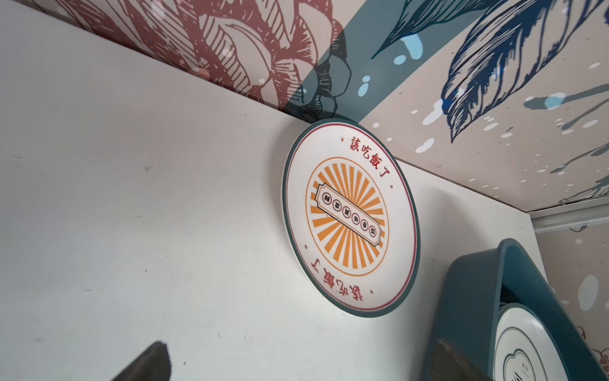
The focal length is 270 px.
> Check whether the distance from the camera to the orange sunburst plate at (349, 217) exceeds 24 inches.
No.
> Check whether the distance from the camera to the surface at (502, 191) exceeds 40 inches.
No.
> Check whether the distance from the camera to the surface at (94, 324) exceeds 2 inches.
Yes.
> Check whether the distance from the camera to the surface at (465, 348) exceeds 20 inches.
No.
> Check whether the distance from the camera to the surface at (259, 303) exceeds 4 inches.
Yes.
> Check whether the distance from the camera to the surface at (129, 92) exceeds 20 inches.
No.
